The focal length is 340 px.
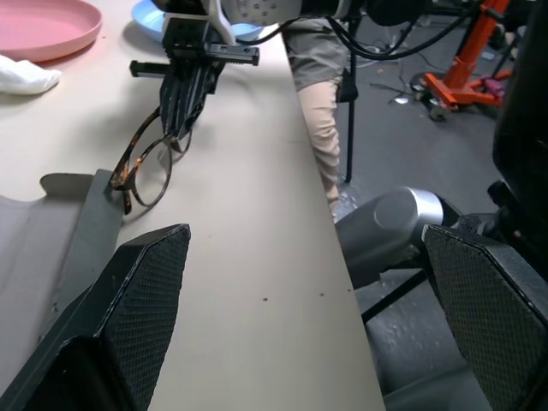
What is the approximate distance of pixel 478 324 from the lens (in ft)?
0.246

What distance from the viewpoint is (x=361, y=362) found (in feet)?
0.609

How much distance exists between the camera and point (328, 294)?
213 mm

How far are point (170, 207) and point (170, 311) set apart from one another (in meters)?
0.176

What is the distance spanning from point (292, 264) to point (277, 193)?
68 mm

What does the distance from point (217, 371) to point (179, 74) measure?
221mm

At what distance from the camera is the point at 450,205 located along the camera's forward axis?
424 mm

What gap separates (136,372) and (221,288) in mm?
145

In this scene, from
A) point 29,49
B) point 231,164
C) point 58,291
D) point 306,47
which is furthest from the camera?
point 306,47

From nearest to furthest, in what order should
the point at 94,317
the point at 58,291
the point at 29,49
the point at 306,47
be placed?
the point at 94,317 < the point at 58,291 < the point at 29,49 < the point at 306,47

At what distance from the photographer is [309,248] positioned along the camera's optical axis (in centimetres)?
23.7

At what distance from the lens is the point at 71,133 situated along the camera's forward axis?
30.5 centimetres

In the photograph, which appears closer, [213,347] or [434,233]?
[434,233]

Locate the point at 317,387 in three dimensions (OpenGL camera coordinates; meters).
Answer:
(0.022, -0.095, -0.175)

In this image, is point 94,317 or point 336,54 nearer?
point 94,317

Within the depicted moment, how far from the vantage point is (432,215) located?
0.413 meters

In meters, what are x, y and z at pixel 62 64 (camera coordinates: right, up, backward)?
(-0.250, 0.165, -0.393)

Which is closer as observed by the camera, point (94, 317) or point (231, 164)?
point (94, 317)

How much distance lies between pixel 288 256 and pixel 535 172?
0.173m

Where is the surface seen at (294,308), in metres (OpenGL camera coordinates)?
(0.012, -0.063, -0.205)

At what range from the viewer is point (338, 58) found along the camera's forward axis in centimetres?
100.4

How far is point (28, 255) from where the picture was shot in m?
0.216

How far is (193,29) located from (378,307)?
2.847 ft
